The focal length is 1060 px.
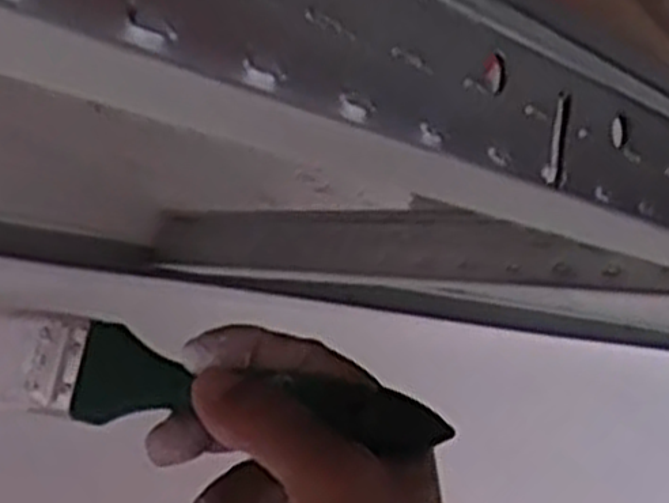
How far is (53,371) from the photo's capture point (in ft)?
1.248

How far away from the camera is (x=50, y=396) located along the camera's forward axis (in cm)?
38.0

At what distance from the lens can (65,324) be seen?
1.289 ft

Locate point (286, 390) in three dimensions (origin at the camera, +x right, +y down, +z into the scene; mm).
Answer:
(-16, 46, 355)

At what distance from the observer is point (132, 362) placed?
1.254 feet

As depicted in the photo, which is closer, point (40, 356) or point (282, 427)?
point (282, 427)

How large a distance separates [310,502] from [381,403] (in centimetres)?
4.5

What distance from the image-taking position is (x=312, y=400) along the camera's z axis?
0.350 meters

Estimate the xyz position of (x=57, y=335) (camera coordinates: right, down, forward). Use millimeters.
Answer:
(-100, 30, 386)

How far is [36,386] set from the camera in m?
0.384

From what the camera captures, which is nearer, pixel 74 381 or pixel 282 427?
pixel 282 427

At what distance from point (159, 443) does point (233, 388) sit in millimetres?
38

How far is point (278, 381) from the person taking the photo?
1.178ft

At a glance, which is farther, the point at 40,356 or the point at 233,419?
the point at 40,356

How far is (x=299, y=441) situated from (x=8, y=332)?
0.127 meters

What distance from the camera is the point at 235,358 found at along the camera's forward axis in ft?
1.184

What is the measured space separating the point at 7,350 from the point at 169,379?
0.064 metres

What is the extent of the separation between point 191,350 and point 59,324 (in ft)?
0.197

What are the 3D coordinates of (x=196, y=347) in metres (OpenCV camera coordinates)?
(-0.047, 0.032, 0.362)

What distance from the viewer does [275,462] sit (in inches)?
13.13
